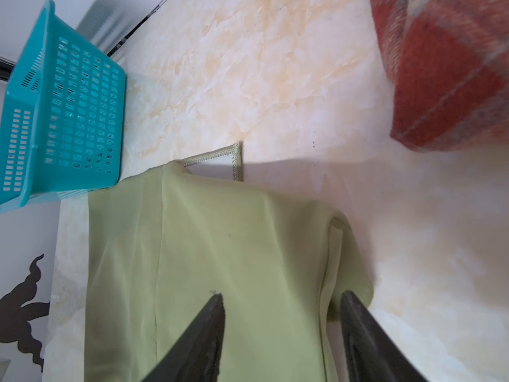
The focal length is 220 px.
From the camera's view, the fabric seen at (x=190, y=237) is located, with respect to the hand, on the left.
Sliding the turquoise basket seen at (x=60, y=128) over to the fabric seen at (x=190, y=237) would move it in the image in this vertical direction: down.
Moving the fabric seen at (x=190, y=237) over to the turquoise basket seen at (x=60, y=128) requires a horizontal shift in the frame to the left.
